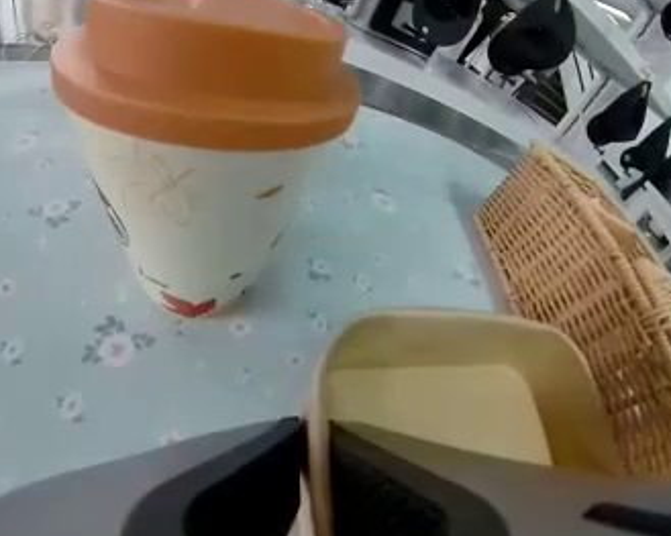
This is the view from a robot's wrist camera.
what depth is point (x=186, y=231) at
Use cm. Looking through the camera, point (x=186, y=231) is about 7.8 centimetres away.
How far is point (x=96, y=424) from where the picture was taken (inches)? Measured from the camera, point (x=96, y=424) is 3.6 inches away.
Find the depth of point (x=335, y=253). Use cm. Seen from the camera, point (x=335, y=253) lies at a depth of 19.4 centimetres.
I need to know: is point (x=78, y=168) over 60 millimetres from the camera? Yep.
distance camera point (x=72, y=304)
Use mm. The estimated depth of point (x=72, y=304) from the camera is 112 millimetres.
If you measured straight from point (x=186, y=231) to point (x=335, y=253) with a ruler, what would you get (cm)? The segment joining point (x=186, y=231) and point (x=335, y=253) has a length of 12.3 centimetres.
